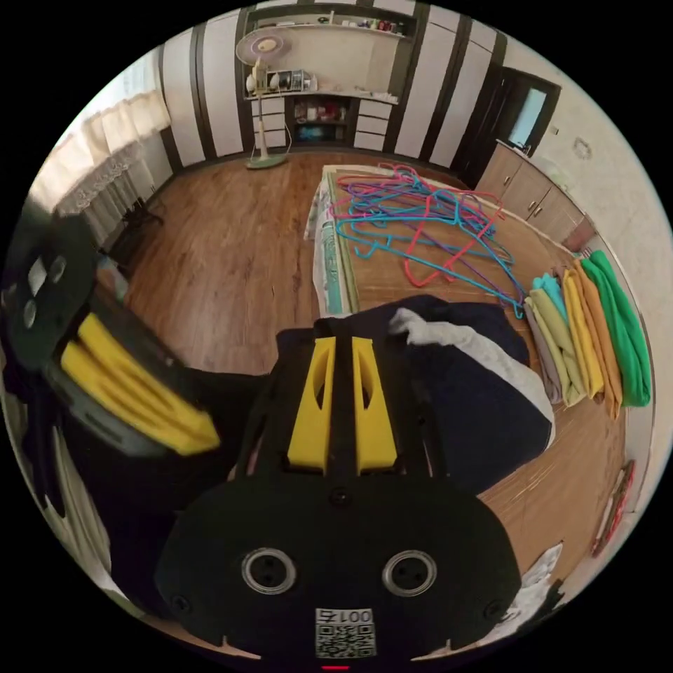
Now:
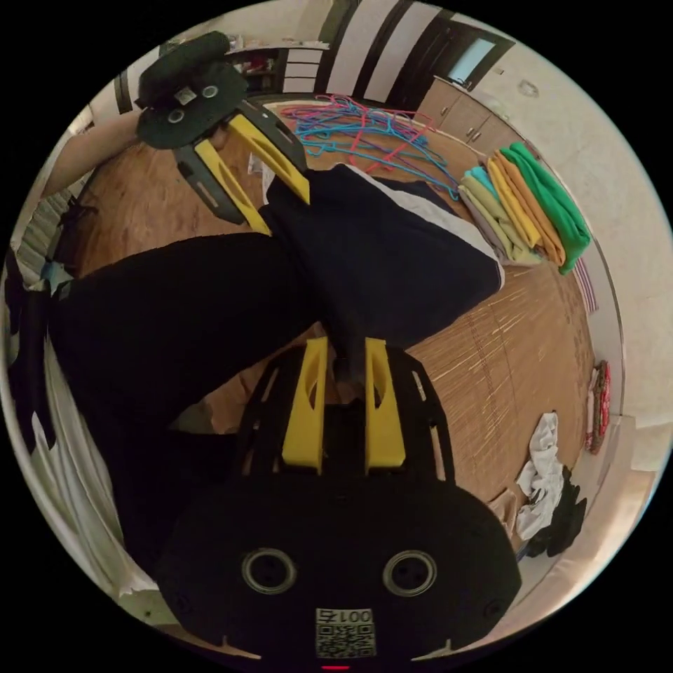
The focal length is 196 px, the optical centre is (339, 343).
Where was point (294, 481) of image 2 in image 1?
on the gripper
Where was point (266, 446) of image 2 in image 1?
on the gripper
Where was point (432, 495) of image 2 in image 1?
on the gripper
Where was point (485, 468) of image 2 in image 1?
out of view
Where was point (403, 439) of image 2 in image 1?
on the gripper
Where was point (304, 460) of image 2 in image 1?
on the gripper
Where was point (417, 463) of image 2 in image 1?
on the gripper
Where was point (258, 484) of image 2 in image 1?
on the gripper
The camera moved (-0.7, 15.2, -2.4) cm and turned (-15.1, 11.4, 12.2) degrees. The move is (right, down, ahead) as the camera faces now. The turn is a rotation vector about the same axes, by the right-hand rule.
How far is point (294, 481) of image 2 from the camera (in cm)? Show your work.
Same point in image 1: it moves with the camera, so can't triangulate
Depth ~ 4.7 cm
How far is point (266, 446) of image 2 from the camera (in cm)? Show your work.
Same point in image 1: it moves with the camera, so can't triangulate
Depth ~ 6.1 cm
